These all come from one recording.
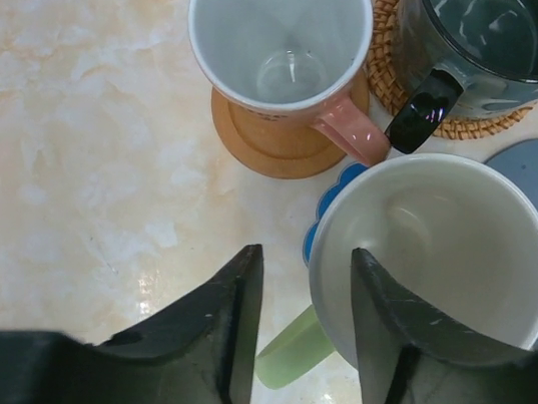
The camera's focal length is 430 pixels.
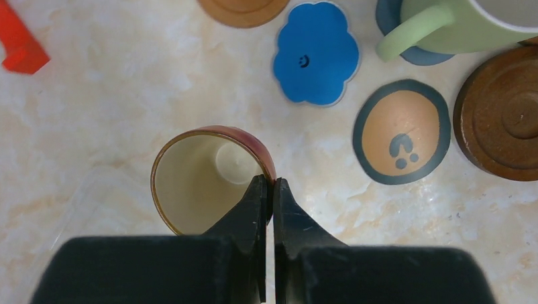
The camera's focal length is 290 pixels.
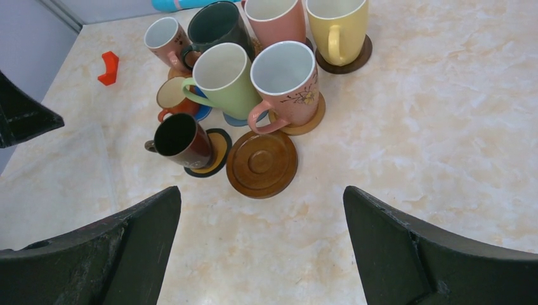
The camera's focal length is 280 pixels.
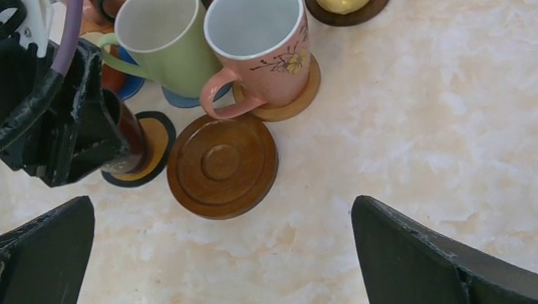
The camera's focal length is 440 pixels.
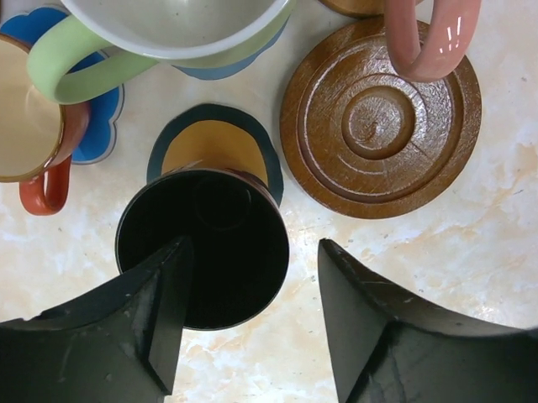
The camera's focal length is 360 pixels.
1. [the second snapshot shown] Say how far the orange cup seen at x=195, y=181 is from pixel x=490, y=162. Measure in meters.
Around 0.24 meters
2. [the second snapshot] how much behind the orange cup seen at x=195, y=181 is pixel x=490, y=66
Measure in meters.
Around 0.07 meters
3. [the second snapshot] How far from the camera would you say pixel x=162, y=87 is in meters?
Around 0.26 meters
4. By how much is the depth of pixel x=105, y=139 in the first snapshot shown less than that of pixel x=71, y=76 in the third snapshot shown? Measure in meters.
0.40 meters
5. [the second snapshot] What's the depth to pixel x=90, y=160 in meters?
Around 0.27 meters
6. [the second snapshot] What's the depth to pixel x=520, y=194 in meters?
Around 0.25 meters
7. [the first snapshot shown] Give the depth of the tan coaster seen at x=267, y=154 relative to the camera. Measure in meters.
Around 0.25 meters
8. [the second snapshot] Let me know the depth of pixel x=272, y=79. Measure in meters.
Around 0.25 meters
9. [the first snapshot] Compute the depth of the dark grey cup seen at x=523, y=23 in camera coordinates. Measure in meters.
Around 0.22 meters
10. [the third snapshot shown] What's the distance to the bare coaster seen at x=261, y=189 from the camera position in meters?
Around 0.39 meters
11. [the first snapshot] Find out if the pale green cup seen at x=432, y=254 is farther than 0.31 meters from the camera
No
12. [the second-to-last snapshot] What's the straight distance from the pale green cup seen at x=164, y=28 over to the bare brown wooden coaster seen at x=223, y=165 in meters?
Around 0.15 meters
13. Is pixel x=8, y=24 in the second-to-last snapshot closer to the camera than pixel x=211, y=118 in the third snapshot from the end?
Yes
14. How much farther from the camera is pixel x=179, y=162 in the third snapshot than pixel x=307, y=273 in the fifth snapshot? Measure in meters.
0.14 meters
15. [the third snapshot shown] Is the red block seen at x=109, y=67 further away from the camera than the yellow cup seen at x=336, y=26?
Yes
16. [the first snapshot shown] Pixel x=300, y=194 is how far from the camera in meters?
Around 0.25 meters
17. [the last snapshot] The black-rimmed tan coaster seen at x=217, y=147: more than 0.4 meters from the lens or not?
No
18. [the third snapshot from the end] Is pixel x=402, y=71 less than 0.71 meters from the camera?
Yes
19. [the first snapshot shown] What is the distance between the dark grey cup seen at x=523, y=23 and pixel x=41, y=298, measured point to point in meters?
Around 0.32 meters
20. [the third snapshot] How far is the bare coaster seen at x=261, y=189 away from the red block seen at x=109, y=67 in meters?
Around 0.48 meters
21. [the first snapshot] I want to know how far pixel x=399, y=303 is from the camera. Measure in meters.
Around 0.09 meters
